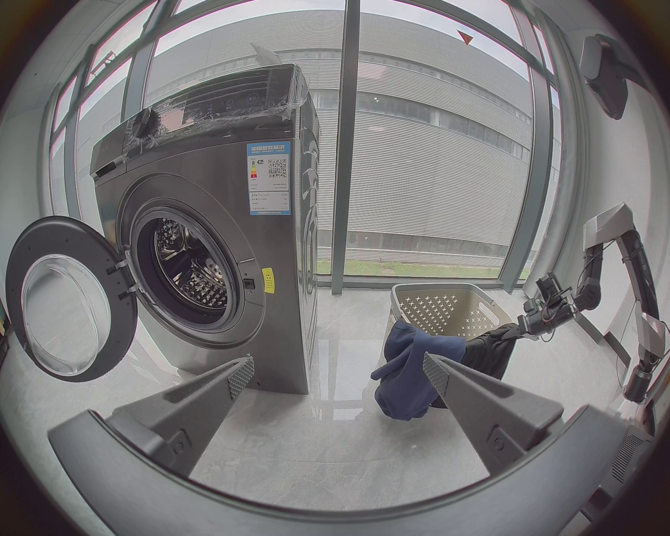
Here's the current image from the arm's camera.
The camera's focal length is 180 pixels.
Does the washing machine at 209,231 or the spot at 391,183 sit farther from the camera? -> The spot at 391,183
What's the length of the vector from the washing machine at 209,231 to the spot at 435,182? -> 1.173 metres
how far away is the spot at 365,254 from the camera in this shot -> 1.177 metres
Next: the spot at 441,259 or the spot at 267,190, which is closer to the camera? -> The spot at 267,190
